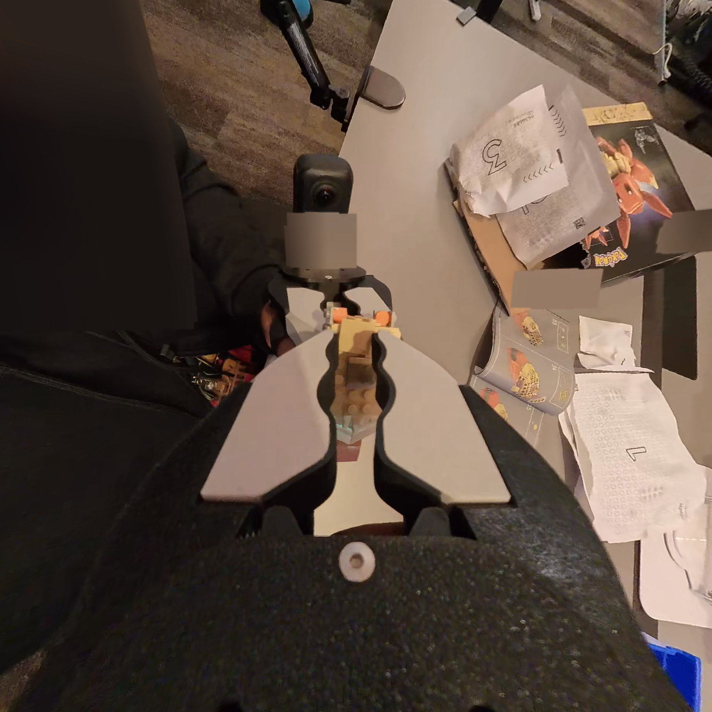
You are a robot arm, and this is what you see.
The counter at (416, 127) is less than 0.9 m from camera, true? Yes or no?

yes

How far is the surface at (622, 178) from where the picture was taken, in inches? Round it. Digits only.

18

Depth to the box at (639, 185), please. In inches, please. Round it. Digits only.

18

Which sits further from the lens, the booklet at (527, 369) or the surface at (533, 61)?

surface at (533, 61)

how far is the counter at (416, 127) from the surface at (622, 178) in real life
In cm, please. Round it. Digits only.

32

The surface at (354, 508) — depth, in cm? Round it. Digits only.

34

